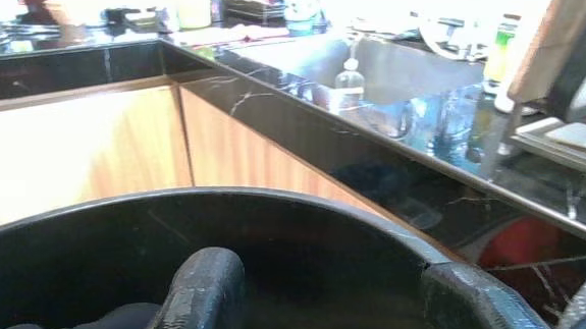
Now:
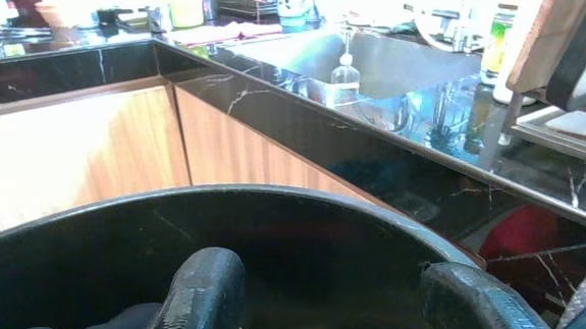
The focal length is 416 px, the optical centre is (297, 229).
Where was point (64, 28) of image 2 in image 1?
[72, 25]
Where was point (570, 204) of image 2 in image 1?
[566, 215]
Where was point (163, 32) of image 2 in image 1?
[170, 32]
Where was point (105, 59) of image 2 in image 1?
[111, 58]
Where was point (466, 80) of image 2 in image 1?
[469, 89]
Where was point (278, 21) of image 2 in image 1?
[285, 25]
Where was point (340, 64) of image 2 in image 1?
[345, 69]
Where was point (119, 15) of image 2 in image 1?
[127, 15]
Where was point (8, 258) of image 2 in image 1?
[1, 253]
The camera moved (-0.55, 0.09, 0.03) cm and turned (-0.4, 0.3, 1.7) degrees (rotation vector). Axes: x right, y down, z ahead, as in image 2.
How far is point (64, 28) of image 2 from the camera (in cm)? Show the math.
Same point in image 1: (72, 25)
Lens distortion: small
With the camera's turn undone = (72, 25) rotated by (0.4, -0.3, -1.7) degrees = (62, 28)
Shift in x = 62 - 64 = -2 px, too small to triangulate
Depth ~ 126.7 cm
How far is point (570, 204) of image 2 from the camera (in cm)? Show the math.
Same point in image 1: (566, 215)
Lens distortion: small
With the camera's turn undone = (566, 215) rotated by (0.4, -0.3, -1.7) degrees = (562, 204)
Shift in x = 562 - 570 = -8 px, too small to triangulate
Depth ~ 35.5 cm
